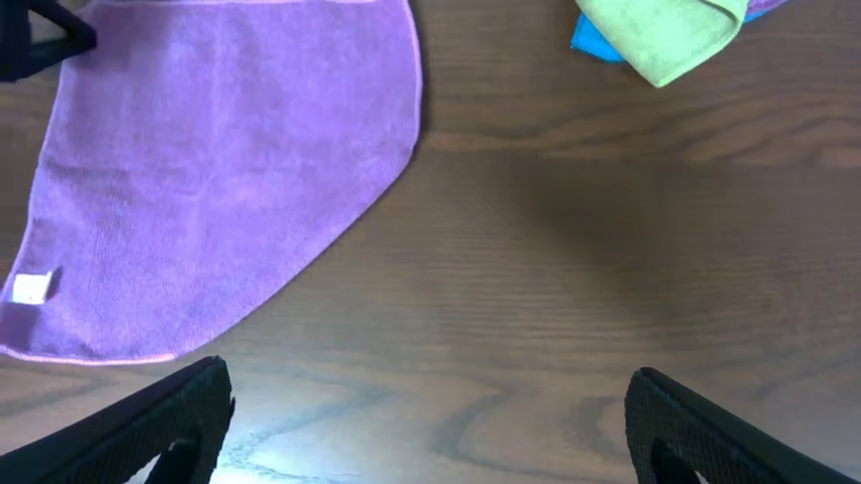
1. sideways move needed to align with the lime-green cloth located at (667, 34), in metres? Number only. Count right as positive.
0.184
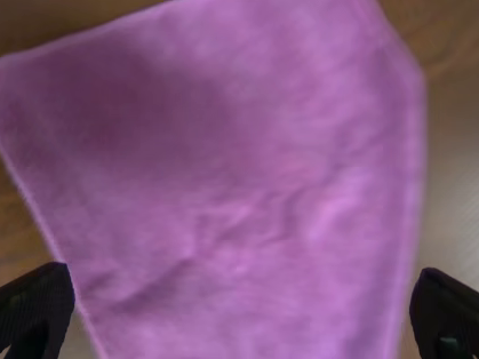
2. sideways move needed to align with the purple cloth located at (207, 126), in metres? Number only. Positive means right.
-0.020
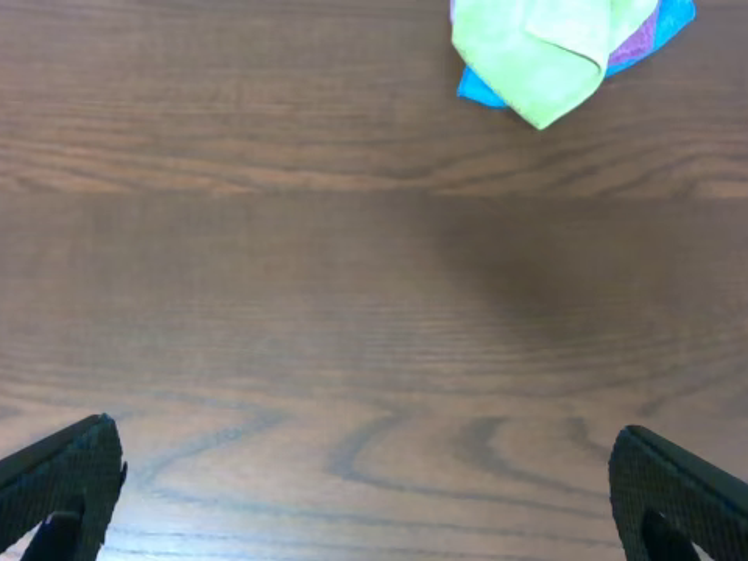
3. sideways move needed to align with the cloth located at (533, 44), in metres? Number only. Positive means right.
0.142
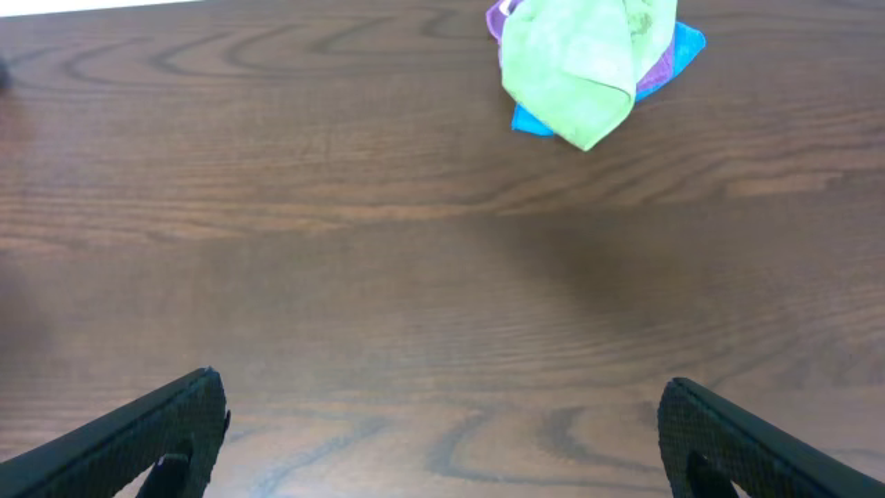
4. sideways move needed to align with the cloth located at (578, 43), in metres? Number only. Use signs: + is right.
0.135
